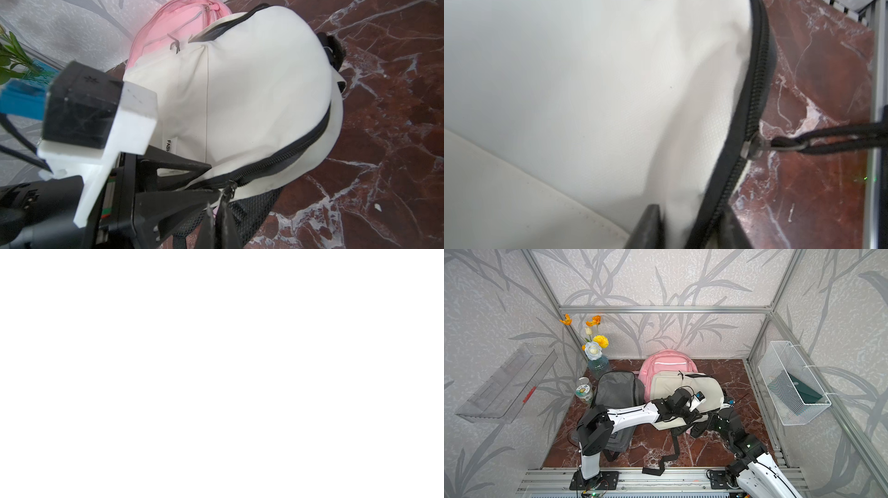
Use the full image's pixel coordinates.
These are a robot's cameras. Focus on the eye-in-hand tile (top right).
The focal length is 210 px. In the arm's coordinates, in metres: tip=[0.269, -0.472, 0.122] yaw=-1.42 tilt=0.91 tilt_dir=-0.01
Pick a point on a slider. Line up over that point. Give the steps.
Slider: pixel (751, 148)
Spot straight below the gripper: (689, 214)
Gap right in the image ~ 0.020 m
Gap up in the image ~ 0.022 m
Image right, in the arm's axes = (cos(yaw), sin(yaw)) = (cos(-1.42), sin(-1.42)) = (0.150, -0.989)
Image up, in the arm's axes = (-sin(yaw), cos(yaw)) = (0.989, 0.150)
Move = gap right * image right + gap up * image up = 0.020 * (0.150, -0.989) + 0.022 * (0.989, 0.150) = (0.025, -0.016) m
New position = tip + move = (0.269, -0.472) + (0.025, -0.016) = (0.294, -0.488) m
Length of the move = sqrt(0.025**2 + (-0.016)**2) = 0.030 m
Lined up before moving (within 0.02 m)? 0.030 >= 0.02, so no
